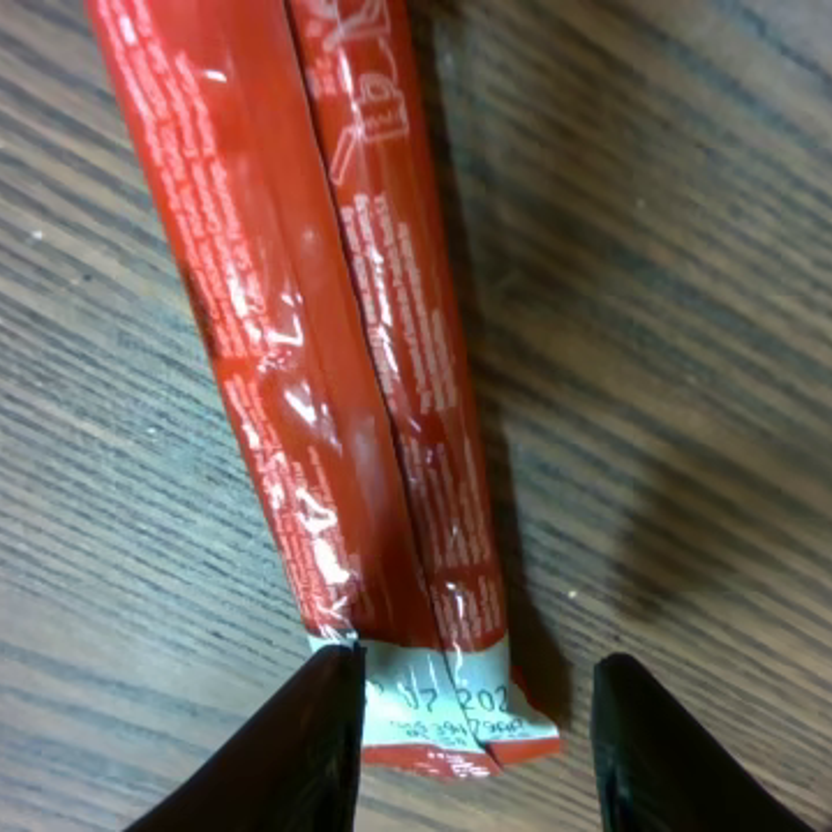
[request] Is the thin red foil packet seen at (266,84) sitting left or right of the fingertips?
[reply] Left.
